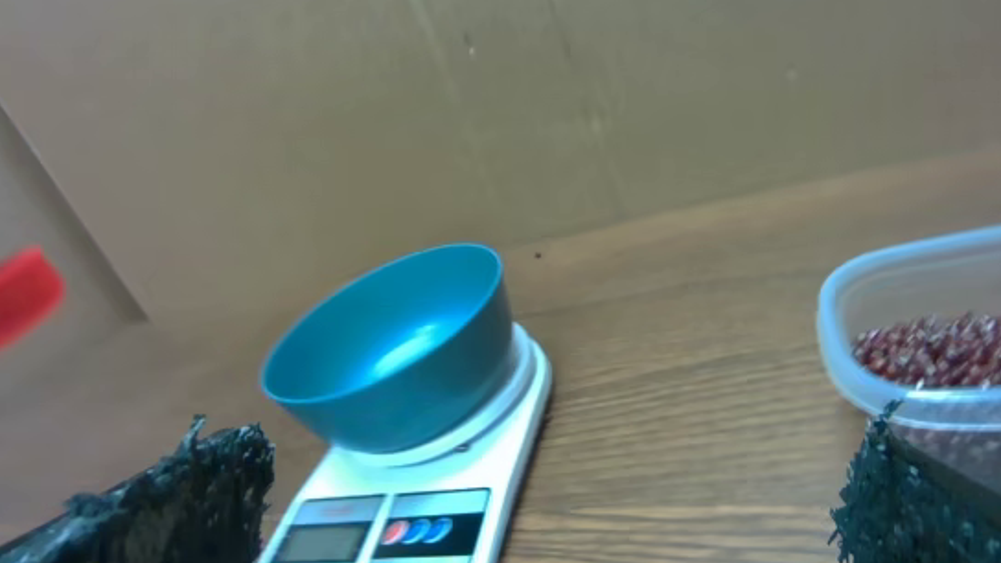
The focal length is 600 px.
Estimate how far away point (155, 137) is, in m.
0.76
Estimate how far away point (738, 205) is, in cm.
58.9
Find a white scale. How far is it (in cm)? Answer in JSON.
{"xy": [396, 514], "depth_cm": 34.2}
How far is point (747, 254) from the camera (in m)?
0.50
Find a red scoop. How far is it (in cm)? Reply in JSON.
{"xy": [21, 282], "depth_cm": 28.0}
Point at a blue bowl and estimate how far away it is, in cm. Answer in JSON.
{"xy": [389, 324], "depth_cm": 46.2}
